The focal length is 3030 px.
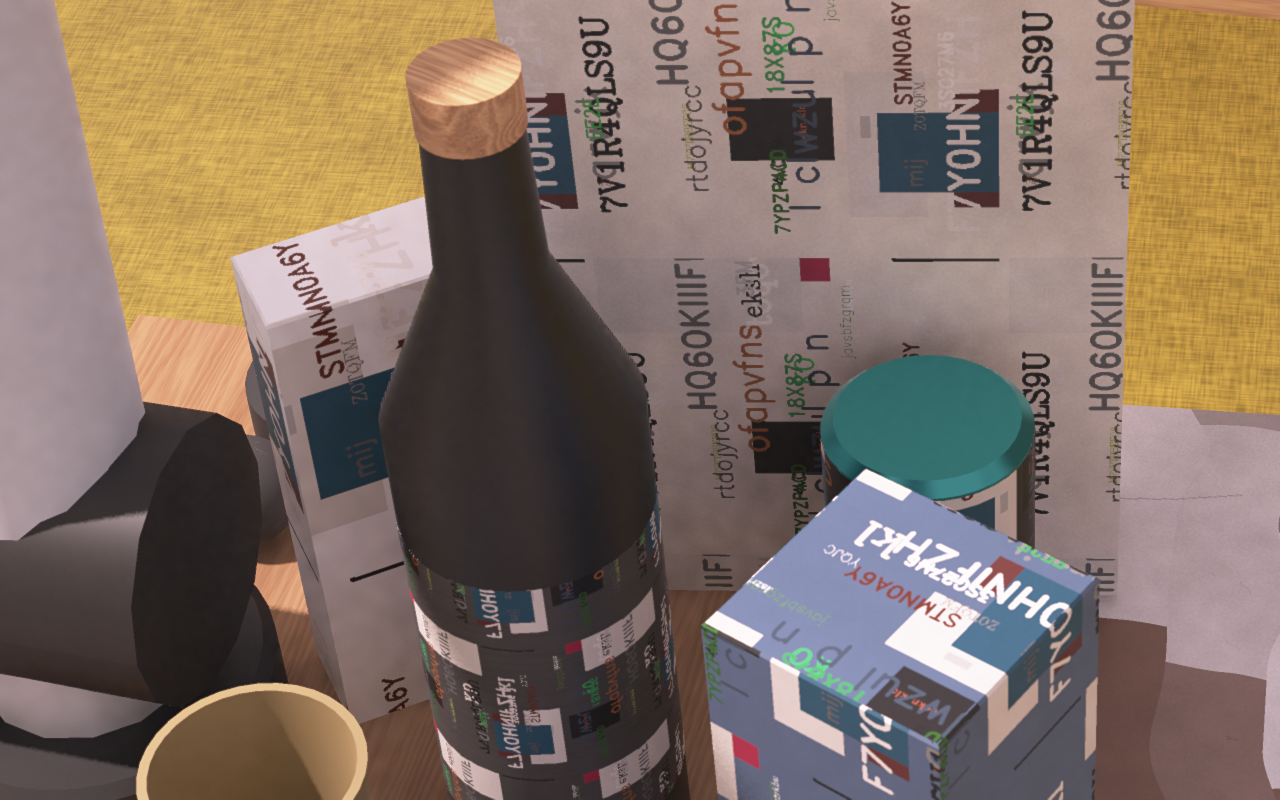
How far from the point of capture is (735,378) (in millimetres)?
989

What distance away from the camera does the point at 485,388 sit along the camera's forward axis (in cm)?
81.8

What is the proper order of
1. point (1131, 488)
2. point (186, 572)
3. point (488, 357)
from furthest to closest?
point (1131, 488), point (186, 572), point (488, 357)

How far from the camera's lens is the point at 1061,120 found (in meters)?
0.908

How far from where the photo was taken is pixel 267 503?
1069 mm

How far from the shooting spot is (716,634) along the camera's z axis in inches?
29.88

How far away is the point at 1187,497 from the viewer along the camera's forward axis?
1074 millimetres

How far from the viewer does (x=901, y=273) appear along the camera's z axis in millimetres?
953

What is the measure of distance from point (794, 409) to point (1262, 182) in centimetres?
127.5

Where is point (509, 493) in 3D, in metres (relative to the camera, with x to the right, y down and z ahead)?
(-0.036, 0.025, 0.827)

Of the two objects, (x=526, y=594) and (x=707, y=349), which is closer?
(x=526, y=594)

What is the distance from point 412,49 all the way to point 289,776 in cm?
153.9

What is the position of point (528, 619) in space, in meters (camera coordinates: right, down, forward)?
(-0.032, 0.062, 0.858)

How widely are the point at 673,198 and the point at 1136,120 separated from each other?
1378 millimetres

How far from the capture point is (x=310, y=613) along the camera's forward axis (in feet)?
3.383

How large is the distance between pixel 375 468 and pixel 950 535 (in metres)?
0.243

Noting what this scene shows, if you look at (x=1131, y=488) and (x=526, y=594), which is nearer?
(x=526, y=594)
